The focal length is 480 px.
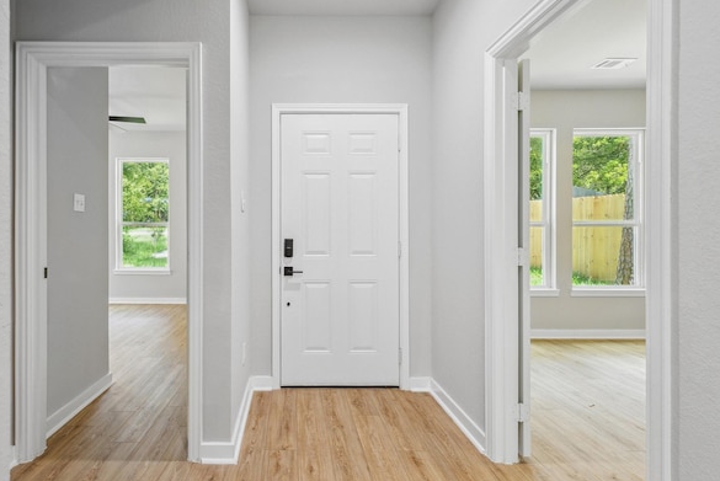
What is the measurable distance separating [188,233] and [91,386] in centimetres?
166

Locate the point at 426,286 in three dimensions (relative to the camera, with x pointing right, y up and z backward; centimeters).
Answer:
(50, -34, -358)

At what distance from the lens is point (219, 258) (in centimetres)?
248

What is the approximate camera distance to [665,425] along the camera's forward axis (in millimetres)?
1322

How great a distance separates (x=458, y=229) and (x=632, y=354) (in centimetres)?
292

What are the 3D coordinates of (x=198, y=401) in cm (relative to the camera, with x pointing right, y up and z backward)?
(-82, -82, -247)

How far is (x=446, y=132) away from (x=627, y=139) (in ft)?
10.8

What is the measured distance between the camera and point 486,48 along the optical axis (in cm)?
248

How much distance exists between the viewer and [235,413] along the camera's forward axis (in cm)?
260

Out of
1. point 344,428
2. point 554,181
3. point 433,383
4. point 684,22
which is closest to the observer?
point 684,22

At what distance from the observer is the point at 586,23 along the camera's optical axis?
3594 millimetres

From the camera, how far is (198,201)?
2453 mm

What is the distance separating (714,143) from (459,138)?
1803 mm

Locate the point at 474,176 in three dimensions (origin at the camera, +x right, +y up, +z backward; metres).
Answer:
(0.64, 0.36, -2.66)

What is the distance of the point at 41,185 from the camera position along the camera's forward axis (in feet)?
8.23

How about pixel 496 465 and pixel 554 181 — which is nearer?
pixel 496 465

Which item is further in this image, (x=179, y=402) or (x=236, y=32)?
(x=179, y=402)

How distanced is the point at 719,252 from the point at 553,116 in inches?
178

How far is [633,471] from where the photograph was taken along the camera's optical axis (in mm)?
2362

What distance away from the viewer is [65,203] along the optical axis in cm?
294

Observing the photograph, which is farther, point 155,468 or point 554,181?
point 554,181

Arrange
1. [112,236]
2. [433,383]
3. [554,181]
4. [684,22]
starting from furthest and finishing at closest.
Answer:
[112,236]
[554,181]
[433,383]
[684,22]

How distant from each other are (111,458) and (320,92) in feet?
8.62
